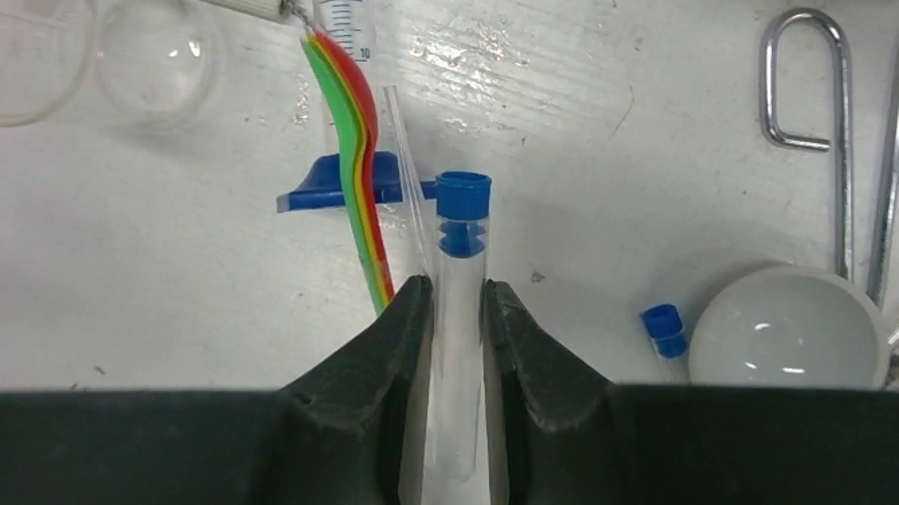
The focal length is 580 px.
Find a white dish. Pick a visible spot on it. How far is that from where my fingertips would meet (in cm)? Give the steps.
Where the fingertips would meet: pixel (456, 288), depth ≈ 14.9 cm
White dish: pixel (791, 326), depth ≈ 20.0 cm
Ahead = object depth - fingertip depth = 20.0 - 14.9 = 5.1 cm
Right of the fingertips ≈ 11.5 cm
Down from the fingertips ≈ 1.9 cm
Total distance = √(ahead² + right² + down²) = √(5.1² + 11.5² + 1.9²) = 12.7 cm
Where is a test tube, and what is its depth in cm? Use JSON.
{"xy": [462, 185], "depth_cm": 13.7}
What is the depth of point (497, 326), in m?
0.107
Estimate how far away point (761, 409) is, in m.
0.033
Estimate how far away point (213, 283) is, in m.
0.233
